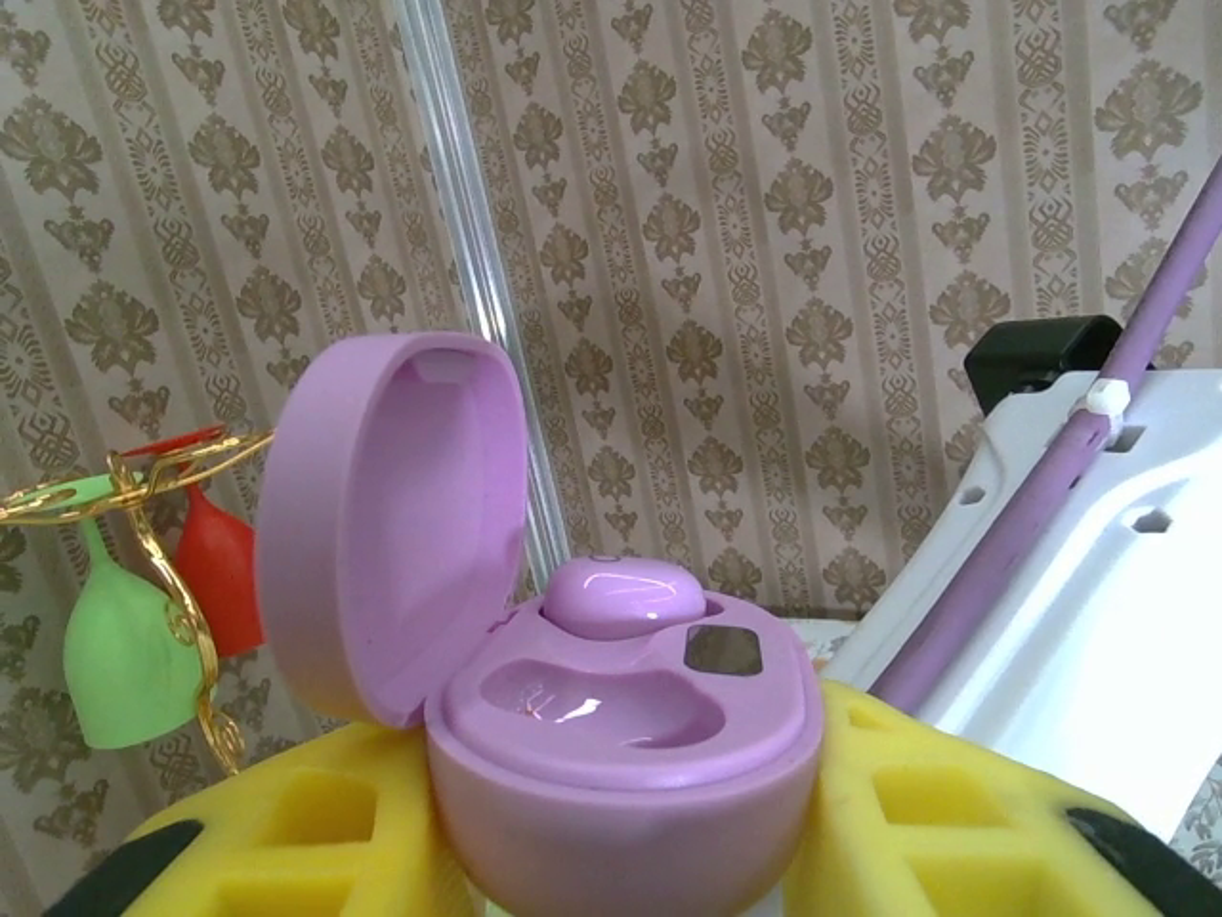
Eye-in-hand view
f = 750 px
<question>Camera-frame coordinates of the lid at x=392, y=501 (x right, y down, z forward), in centimetres?</question>
<answer>(-2.5, 0.5, 8.2)</answer>
<question>Relative to the camera, where is the seated earbud? Axes are x right, y down, z forward; units are centimetres.</question>
<answer>(-0.2, 1.6, 8.8)</answer>
